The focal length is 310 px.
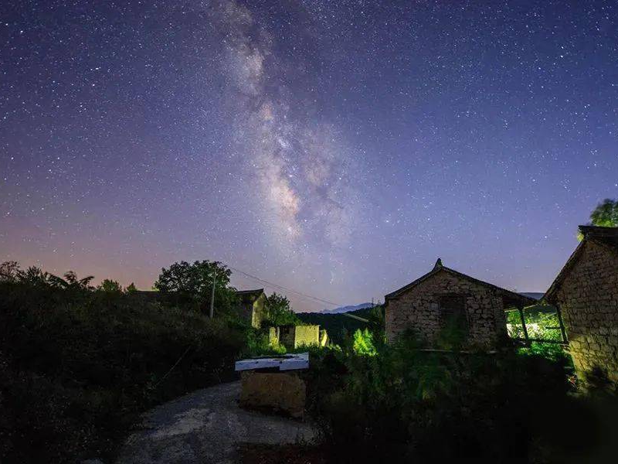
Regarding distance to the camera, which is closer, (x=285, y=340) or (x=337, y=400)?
(x=337, y=400)

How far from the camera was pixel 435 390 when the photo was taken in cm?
367

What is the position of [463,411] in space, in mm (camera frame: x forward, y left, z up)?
(2730, -1373, -1592)

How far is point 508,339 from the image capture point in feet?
10.6

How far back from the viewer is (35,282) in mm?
11366

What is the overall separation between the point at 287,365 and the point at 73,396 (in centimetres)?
555

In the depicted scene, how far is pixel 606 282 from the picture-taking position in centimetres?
958

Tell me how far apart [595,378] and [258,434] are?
26.4 ft

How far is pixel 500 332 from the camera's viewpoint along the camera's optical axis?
2965 mm

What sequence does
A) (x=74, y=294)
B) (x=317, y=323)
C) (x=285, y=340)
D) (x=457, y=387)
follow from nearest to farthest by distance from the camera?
(x=457, y=387) < (x=74, y=294) < (x=285, y=340) < (x=317, y=323)

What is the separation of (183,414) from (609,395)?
9.97m

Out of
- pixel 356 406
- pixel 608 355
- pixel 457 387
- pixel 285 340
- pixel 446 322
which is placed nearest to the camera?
pixel 457 387

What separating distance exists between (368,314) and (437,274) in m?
19.5

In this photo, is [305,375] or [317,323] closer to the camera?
[305,375]

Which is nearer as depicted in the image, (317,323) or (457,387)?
(457,387)

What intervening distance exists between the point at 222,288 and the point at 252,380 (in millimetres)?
17622

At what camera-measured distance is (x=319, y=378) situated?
506 inches

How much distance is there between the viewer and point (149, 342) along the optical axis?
38.7 ft

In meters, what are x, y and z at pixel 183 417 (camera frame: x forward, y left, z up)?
(8.76, 3.44, -5.13)

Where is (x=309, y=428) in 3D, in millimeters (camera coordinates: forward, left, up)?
(9128, -27, -5707)

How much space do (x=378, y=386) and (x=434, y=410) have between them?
399cm

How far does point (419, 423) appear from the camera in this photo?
334cm

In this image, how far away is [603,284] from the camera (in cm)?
968
